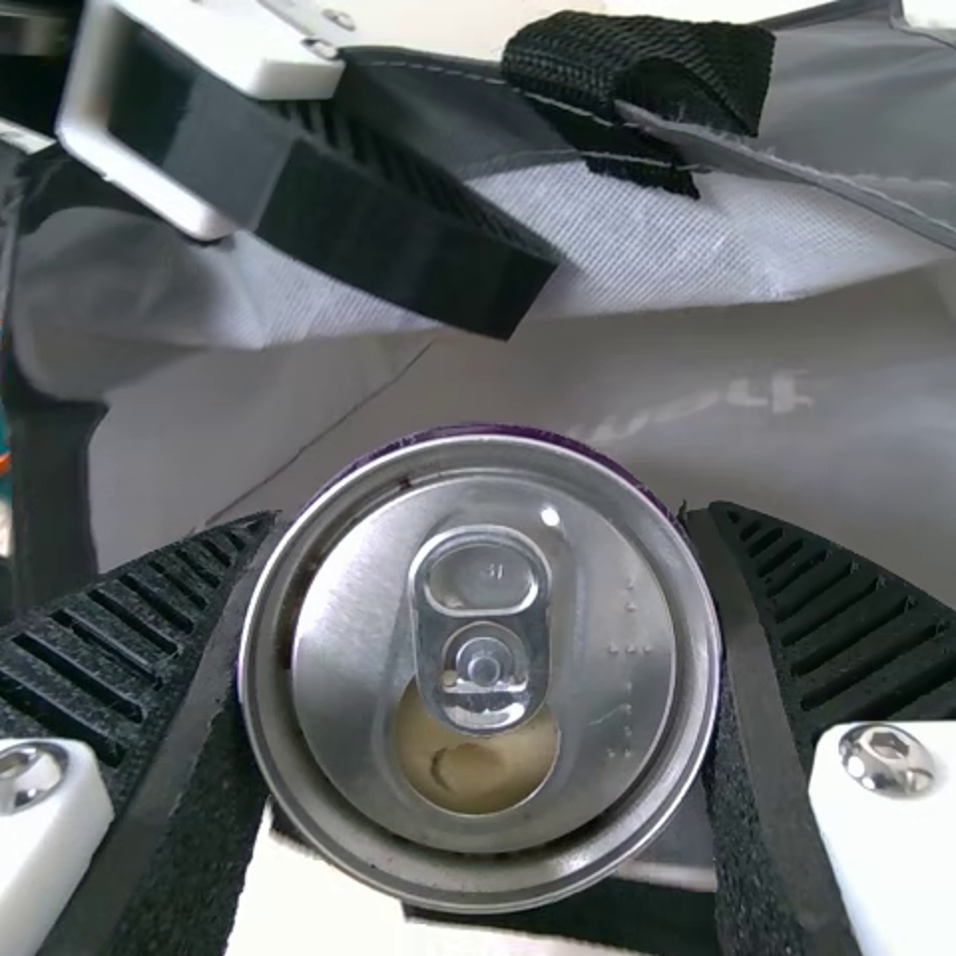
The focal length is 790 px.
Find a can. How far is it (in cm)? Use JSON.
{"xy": [480, 652], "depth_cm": 8.5}
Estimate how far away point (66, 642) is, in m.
0.083
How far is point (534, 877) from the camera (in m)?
0.087
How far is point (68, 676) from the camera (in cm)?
8.2
